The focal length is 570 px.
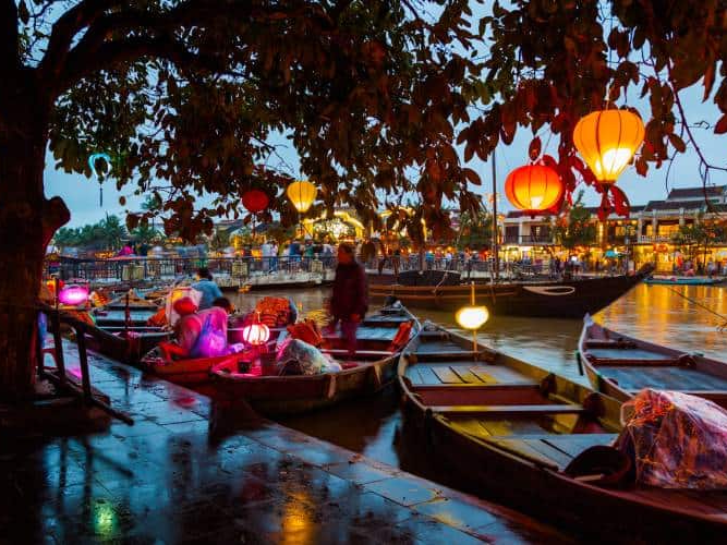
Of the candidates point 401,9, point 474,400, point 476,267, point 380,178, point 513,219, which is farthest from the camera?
point 513,219

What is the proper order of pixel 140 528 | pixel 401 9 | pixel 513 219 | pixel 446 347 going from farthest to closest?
pixel 513 219, pixel 446 347, pixel 401 9, pixel 140 528

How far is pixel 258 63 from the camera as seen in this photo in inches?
226

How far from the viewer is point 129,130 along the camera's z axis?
304 inches

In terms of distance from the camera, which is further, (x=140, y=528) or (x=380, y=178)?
(x=380, y=178)

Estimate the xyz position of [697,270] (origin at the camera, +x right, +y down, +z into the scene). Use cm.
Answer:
(2633, -13, 4634)

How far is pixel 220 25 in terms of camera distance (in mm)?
5591

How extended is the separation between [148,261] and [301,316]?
10.3 m

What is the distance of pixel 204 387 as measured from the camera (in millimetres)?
8799

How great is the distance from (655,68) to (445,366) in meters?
6.16

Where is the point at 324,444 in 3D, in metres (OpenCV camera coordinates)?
(-0.36, 1.56, 5.11)

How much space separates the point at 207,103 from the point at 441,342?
266 inches

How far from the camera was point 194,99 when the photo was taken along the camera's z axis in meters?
6.01

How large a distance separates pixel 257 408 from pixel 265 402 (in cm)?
15

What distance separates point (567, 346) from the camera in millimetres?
16422

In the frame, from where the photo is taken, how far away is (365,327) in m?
13.0

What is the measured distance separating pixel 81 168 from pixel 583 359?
722 centimetres

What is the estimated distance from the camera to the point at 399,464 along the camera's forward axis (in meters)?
6.79

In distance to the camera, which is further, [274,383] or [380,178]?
[274,383]

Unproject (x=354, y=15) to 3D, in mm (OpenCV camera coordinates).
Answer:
(-97, -2722, 5996)

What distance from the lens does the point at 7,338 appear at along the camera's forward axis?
474 cm

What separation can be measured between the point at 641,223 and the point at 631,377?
176 ft

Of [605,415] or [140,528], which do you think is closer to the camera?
[140,528]
